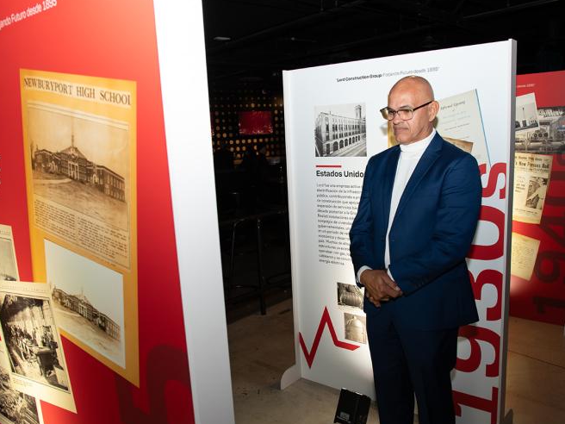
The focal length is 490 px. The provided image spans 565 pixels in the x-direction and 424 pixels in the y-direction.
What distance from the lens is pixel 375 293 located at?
206 centimetres

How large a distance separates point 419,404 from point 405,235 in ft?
2.47

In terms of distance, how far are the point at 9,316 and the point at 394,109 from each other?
5.26 feet

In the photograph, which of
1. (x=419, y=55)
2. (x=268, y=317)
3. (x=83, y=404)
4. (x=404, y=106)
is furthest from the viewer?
(x=268, y=317)

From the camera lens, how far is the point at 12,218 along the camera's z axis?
1496 millimetres

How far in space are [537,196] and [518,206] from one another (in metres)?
0.20

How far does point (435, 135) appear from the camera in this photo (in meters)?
2.06

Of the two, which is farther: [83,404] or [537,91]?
[537,91]

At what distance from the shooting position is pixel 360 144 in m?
2.78

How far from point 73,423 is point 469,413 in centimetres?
205

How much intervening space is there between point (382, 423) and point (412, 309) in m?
0.70

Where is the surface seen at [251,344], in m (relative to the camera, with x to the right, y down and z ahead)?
(-0.26, 1.11, 4.14)

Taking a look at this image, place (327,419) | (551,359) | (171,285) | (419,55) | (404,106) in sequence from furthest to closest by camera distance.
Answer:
(551,359)
(327,419)
(419,55)
(404,106)
(171,285)

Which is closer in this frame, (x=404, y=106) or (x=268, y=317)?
(x=404, y=106)

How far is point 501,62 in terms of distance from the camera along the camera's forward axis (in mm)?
2242

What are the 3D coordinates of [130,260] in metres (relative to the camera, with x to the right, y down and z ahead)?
(-0.34, 0.11, 1.12)

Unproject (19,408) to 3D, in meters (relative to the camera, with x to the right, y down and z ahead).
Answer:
(-0.93, 0.70, 1.80)

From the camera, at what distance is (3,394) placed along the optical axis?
188cm

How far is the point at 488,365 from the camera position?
253 centimetres

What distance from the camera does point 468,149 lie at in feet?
8.09

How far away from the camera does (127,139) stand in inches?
40.9

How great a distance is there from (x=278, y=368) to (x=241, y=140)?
1163 centimetres

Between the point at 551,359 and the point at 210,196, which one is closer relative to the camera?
the point at 210,196
